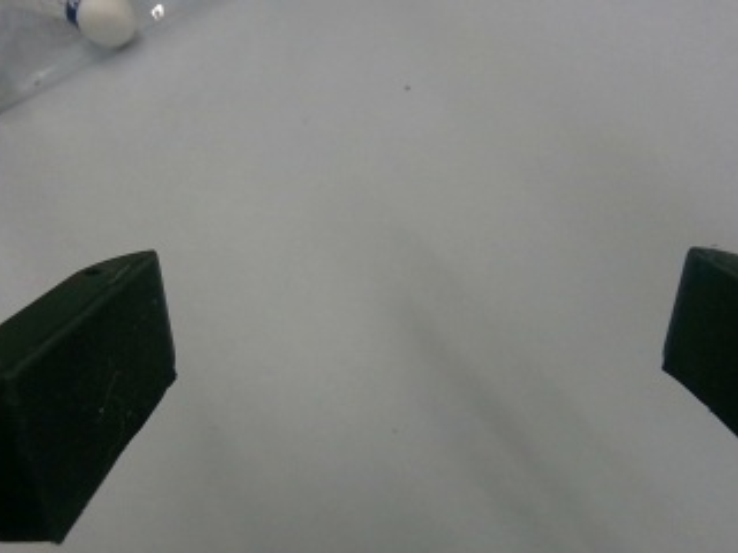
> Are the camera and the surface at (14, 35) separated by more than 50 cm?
No.
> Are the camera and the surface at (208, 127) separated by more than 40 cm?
No.
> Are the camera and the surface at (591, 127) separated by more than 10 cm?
Yes.
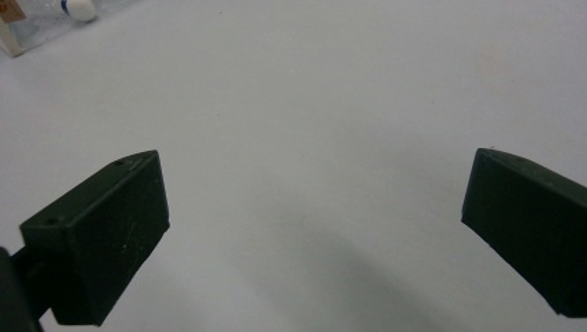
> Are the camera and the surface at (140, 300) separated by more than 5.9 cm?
Yes.
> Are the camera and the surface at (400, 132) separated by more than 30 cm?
No.
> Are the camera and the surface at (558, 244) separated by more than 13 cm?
No.
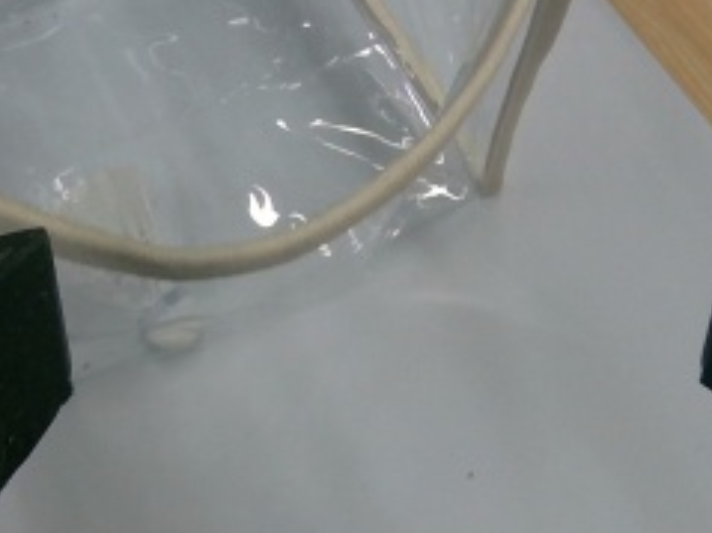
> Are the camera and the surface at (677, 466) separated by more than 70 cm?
No.
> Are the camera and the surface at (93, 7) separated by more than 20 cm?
Yes.
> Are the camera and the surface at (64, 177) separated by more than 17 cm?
Yes.
